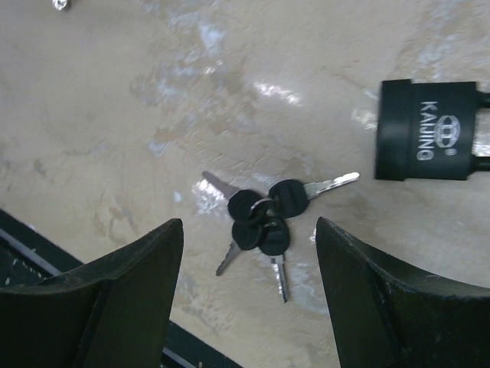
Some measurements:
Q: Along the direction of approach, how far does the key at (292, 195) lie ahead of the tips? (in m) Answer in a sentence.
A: Along where the gripper points, the separation between its tips and the key at (292, 195) is 0.050 meters.
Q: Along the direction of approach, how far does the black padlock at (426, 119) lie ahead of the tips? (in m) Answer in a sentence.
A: Along where the gripper points, the separation between its tips and the black padlock at (426, 119) is 0.049 meters.
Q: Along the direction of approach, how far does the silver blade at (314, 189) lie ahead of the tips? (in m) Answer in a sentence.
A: Along where the gripper points, the separation between its tips and the silver blade at (314, 189) is 0.053 meters.
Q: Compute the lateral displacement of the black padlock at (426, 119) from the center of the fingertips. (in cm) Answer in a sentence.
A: I need to move sideways to line up with the black padlock at (426, 119), and the move is 9.5 centimeters right.
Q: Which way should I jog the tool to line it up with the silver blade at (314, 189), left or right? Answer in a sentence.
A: Relative to the end effector, the silver blade at (314, 189) falls on the right.
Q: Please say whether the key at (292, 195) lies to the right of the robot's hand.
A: yes
